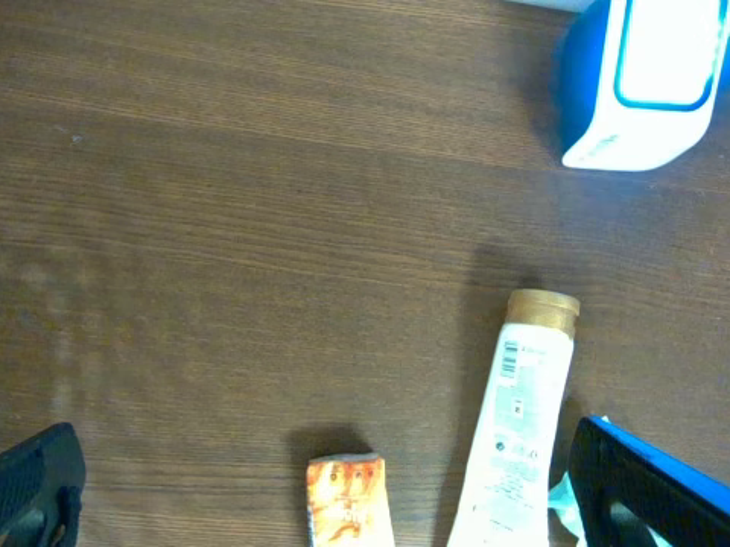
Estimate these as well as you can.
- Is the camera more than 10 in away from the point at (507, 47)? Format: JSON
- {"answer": true}
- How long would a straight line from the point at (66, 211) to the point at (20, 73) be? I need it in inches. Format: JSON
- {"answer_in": 4.5}
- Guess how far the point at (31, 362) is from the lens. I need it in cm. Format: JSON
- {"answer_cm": 32.8}
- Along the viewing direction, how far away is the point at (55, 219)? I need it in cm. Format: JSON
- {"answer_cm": 34.5}
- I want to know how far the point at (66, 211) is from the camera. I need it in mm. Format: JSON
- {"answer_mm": 347}
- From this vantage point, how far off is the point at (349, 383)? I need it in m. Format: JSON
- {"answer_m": 0.365}
